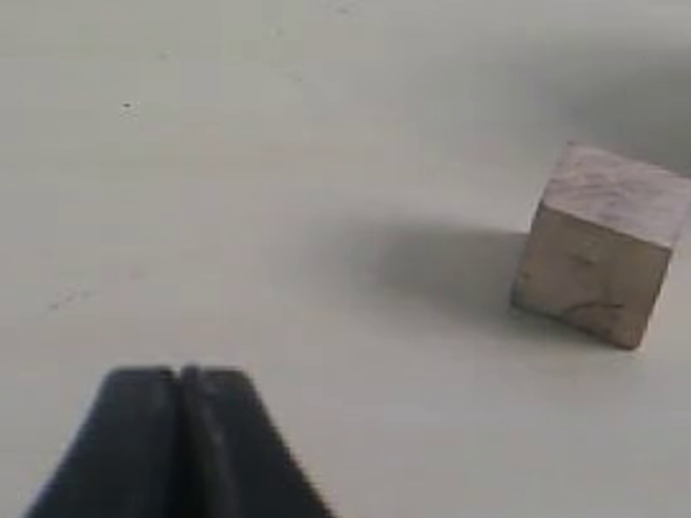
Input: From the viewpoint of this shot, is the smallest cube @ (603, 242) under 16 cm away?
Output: no
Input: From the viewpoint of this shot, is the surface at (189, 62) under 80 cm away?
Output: yes
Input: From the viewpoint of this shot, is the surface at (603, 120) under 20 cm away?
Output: no
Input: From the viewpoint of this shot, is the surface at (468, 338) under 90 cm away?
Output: yes
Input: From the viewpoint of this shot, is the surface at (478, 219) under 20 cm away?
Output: no
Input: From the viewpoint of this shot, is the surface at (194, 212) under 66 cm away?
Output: yes
